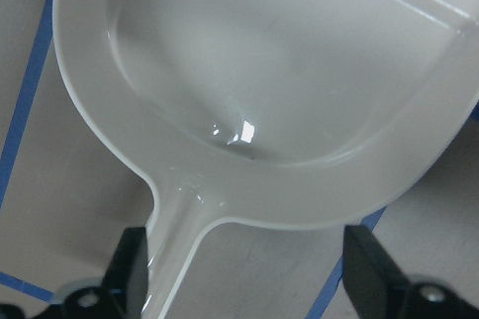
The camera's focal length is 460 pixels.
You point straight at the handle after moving 0.03 m left and 0.05 m down.
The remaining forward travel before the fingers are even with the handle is 0.08 m.
